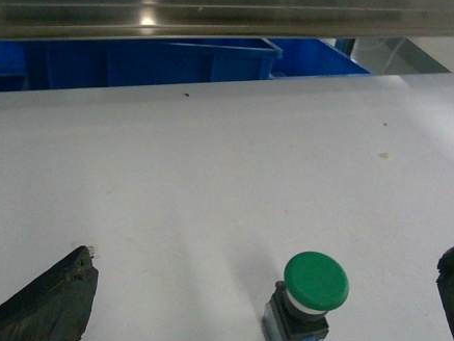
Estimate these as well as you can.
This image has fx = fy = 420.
Question: Is the green button at (308, 303) leftward or rightward of the gripper? Format: JSON
Answer: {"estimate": "right"}

Question: Robot, how far forward along the tool axis is the green button at (308, 303) from your fingertips? In meters, please. Format: JSON
Answer: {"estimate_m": 0.079}

